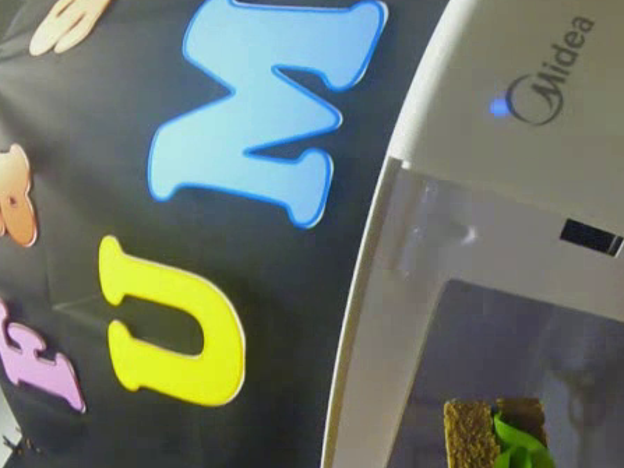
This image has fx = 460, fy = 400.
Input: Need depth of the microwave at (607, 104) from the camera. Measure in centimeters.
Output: ~9.1 cm
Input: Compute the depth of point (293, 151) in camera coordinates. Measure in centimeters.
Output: ~58.9 cm
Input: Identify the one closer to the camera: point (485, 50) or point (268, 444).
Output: point (485, 50)
